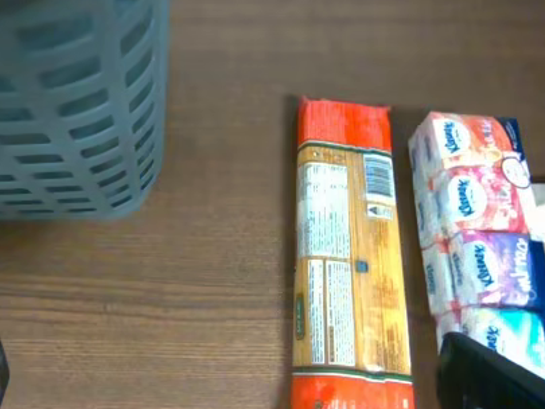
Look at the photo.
Relative to the orange pack near (346, 263), pixel (203, 98) is further back by 0.081m.
Relative to the tissue pack near (475, 249), pixel (295, 59) is further back by 0.124m.
Relative to pixel (89, 42), pixel (358, 70) is further back by 0.308m.
